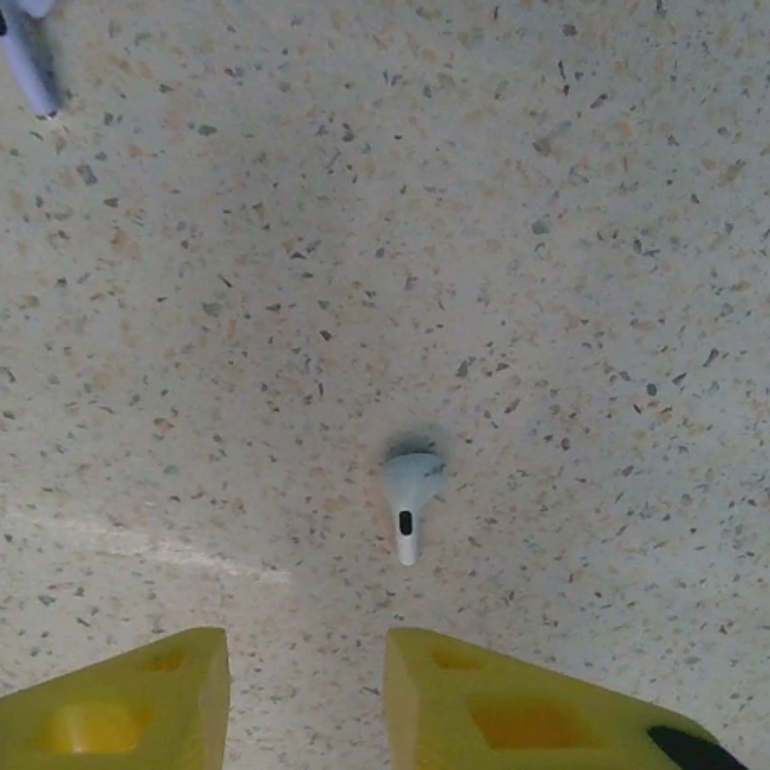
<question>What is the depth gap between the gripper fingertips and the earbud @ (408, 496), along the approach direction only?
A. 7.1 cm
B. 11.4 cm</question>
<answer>A</answer>
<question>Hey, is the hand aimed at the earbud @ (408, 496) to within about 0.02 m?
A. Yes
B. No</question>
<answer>B</answer>
